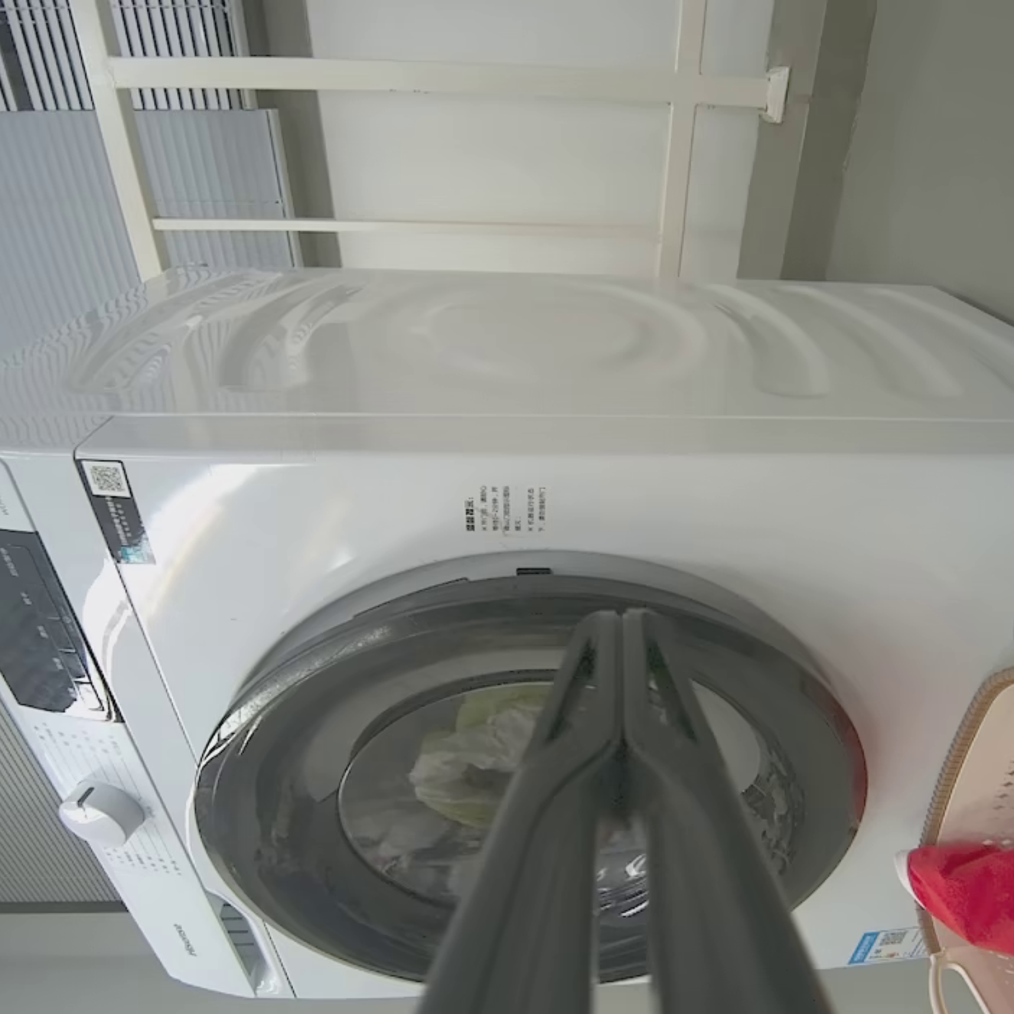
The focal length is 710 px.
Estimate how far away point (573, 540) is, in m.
0.392
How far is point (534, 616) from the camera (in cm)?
38.1
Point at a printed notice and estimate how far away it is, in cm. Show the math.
Position in the image: (507, 507)
Endpoints: (463, 509), (550, 509)
Apparent size = 550 - 463 = 87 px
Real size ~ 4.6 cm
Depth = focal length * real size / apparent size = 710 * 4.6 / 87 = 37.5 cm
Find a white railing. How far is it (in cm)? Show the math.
Position in the image: (680, 88)
Endpoints: (103, 139), (693, 139)
Apparent size = 693 - 103 = 590 px
Real size ~ 75.2 cm
Depth = focal length * real size / apparent size = 710 * 75.2 / 590 = 90.5 cm
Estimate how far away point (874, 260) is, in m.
0.846
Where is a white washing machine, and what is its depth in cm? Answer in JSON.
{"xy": [283, 507], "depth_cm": 37.4}
